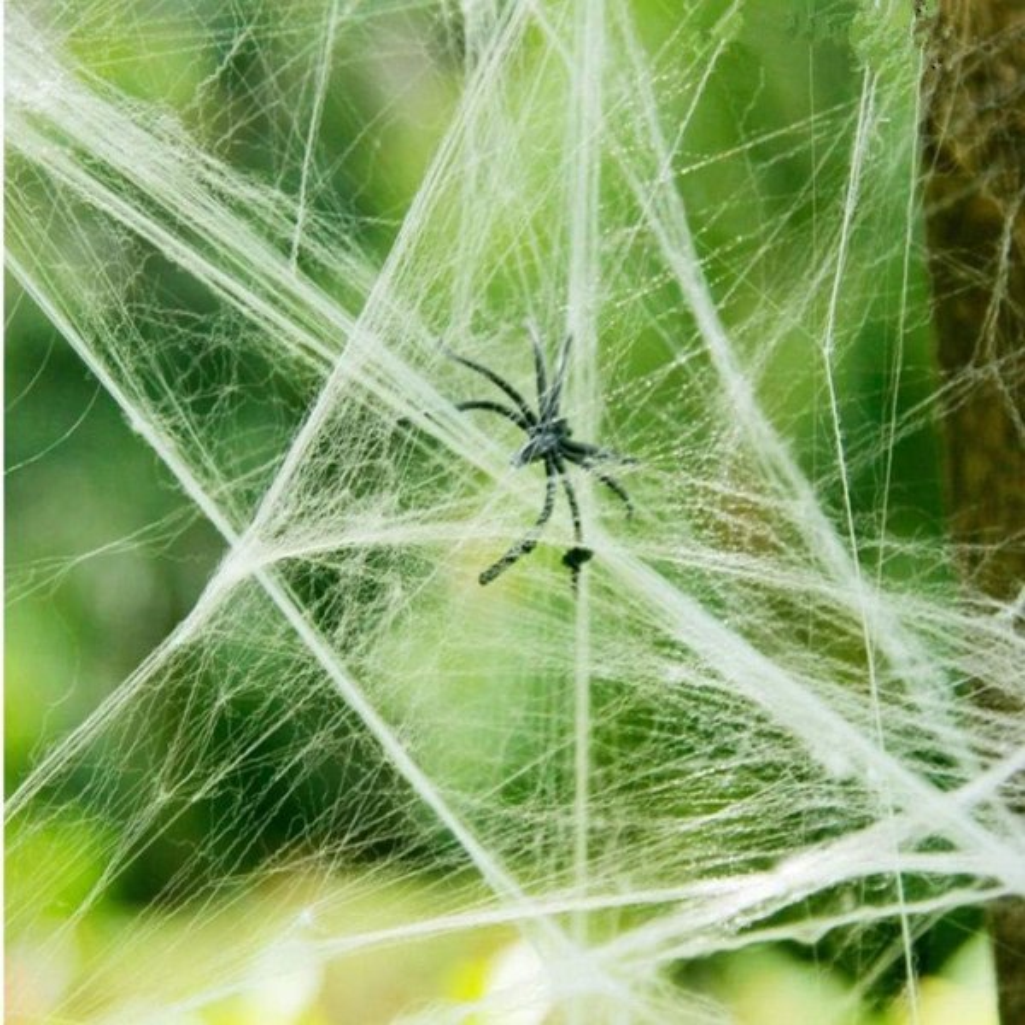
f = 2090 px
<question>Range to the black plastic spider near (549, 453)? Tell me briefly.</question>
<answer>About 0.481 m.</answer>
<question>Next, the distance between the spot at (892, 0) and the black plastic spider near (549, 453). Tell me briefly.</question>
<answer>About 0.127 m.</answer>
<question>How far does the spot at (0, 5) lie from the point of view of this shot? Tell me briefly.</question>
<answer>The camera is 0.497 m from the spot at (0, 5).</answer>
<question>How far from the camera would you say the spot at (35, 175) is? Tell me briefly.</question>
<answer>Roughly 0.500 m.</answer>
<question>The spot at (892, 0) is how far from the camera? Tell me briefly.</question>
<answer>Somewhere near 0.467 m.</answer>
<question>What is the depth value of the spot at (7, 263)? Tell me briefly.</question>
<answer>About 0.502 m.</answer>
